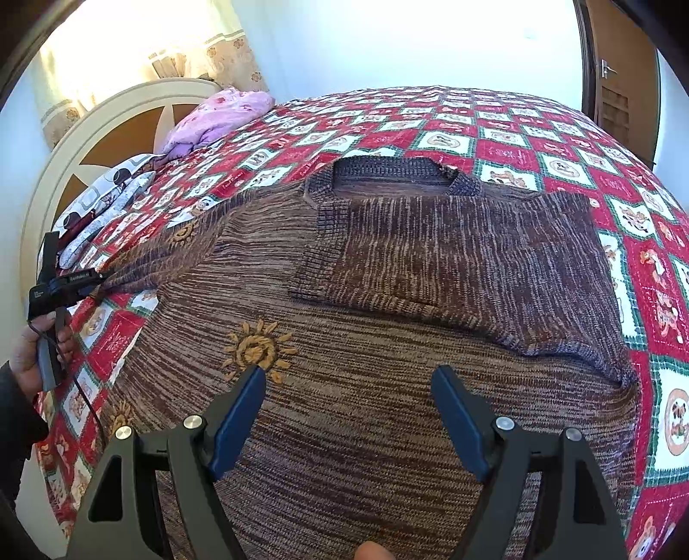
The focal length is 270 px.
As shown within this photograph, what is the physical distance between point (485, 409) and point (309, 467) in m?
0.09

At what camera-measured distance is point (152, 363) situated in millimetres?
179

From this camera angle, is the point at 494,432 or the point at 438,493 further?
the point at 438,493

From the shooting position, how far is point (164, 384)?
162mm

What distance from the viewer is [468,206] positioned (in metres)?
0.19

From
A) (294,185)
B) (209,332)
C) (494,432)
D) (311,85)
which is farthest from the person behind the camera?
(311,85)

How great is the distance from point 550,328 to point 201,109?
4.949 ft

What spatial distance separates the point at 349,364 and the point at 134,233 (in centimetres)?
56.6

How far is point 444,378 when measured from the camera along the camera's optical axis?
0.311 ft

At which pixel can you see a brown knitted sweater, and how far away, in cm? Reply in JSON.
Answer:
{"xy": [344, 431], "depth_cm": 12.2}

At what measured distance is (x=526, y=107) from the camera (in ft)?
1.53

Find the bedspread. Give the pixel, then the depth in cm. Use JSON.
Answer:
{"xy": [517, 141], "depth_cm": 31.5}

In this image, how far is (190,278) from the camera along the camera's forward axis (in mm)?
239

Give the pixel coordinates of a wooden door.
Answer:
[620, 86]

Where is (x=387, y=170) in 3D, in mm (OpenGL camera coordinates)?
(45, 142, -273)

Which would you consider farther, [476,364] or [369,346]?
[369,346]

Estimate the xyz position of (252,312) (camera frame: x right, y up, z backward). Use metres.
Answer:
(-0.070, -0.012, -0.187)

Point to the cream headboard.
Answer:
(107, 129)

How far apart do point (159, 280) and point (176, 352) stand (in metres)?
0.13

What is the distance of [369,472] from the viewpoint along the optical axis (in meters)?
0.11

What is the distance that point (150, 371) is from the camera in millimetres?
174
